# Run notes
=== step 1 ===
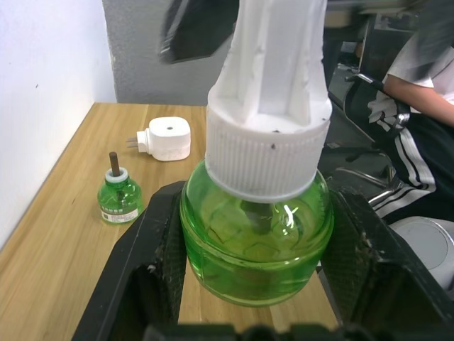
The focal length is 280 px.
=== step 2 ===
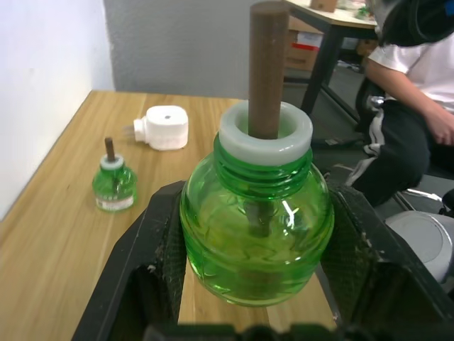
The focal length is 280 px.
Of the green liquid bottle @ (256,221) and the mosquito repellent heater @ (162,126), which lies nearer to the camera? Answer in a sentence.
The green liquid bottle is closer.
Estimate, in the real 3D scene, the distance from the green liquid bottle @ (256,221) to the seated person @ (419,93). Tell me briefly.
Looks like 107.4 centimetres.
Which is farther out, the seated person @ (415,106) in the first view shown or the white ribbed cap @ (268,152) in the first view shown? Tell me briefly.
The seated person.
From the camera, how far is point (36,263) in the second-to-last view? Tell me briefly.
25.6 centimetres, roughly.
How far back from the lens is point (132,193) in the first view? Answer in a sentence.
The depth is 28.7 centimetres.
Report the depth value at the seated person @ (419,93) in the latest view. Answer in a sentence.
It's about 90.2 centimetres away.
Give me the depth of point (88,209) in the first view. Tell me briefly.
Looks like 31.4 centimetres.
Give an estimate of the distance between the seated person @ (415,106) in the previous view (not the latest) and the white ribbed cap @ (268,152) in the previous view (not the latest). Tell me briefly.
Best guess: 101.7 centimetres.
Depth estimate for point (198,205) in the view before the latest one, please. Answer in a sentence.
I'd say 6.9 centimetres.
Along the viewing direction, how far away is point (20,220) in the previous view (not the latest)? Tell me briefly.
Around 31.7 centimetres.
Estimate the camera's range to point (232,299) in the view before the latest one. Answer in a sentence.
I'd say 7.7 centimetres.
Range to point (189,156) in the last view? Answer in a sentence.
It's 38.8 centimetres away.
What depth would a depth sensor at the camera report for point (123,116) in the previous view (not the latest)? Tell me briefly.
Maybe 50.3 centimetres.
